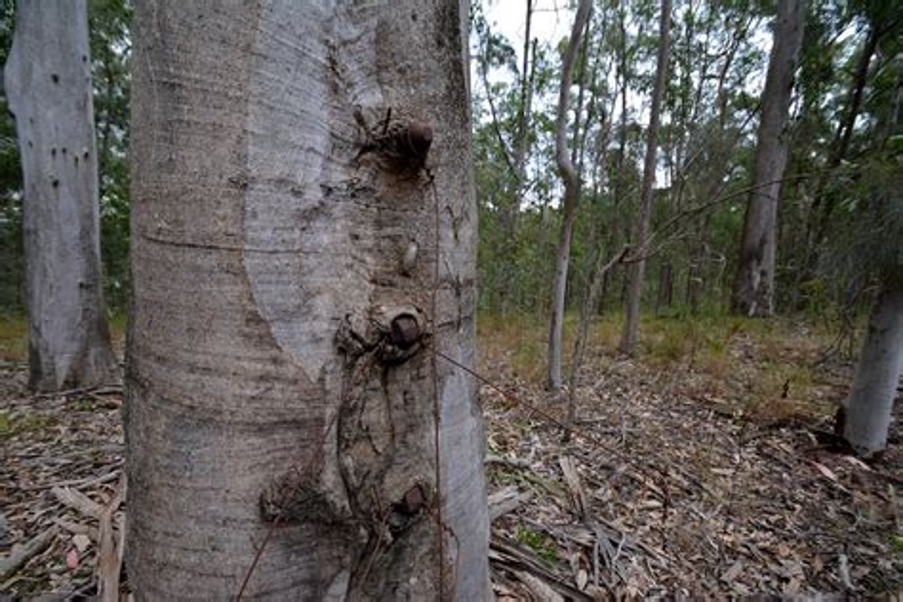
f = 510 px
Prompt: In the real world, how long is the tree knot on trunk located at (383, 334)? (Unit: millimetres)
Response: Taking its longest dimension, the tree knot on trunk located at (383, 334) measures about 120 millimetres.

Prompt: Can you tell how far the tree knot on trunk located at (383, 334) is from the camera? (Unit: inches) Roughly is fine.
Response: The tree knot on trunk located at (383, 334) has a depth from the camera of 26 inches.

